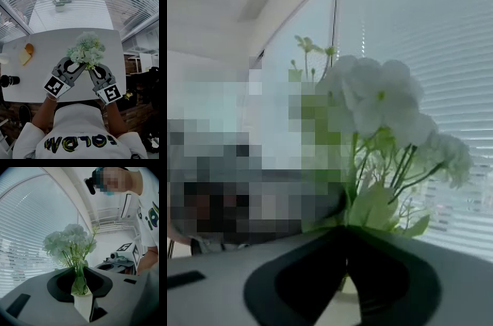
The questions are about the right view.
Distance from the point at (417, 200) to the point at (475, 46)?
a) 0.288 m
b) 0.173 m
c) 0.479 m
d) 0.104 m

c

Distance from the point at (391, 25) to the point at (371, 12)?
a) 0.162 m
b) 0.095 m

a

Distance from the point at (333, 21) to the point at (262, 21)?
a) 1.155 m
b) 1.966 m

b

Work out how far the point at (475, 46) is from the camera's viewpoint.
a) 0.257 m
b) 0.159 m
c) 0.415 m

a

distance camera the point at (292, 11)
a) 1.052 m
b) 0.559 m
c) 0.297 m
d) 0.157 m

a

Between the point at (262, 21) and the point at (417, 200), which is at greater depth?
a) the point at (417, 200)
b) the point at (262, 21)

b

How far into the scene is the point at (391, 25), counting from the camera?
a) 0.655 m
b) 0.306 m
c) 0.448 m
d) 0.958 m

c

